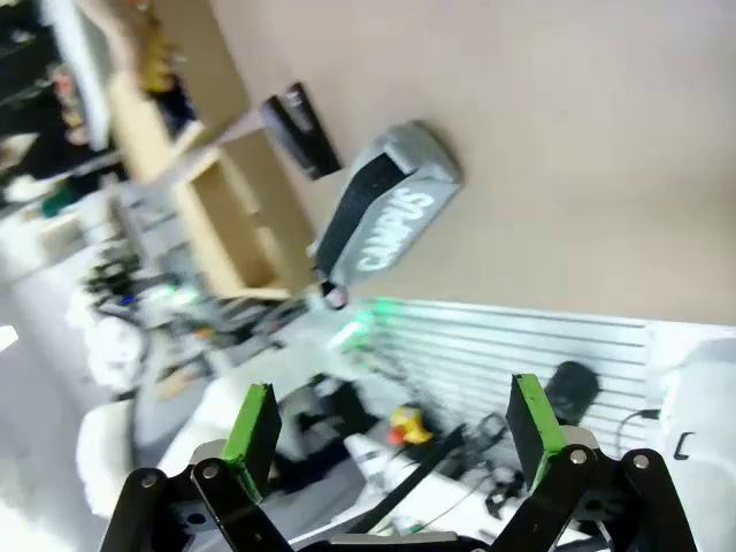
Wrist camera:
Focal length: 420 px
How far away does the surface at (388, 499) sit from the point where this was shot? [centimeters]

58.5

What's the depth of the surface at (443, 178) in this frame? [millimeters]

357

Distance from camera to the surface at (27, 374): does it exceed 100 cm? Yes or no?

Yes

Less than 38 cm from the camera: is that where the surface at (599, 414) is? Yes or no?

No

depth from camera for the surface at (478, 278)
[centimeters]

42.5

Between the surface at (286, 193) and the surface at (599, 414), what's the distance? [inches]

22.9

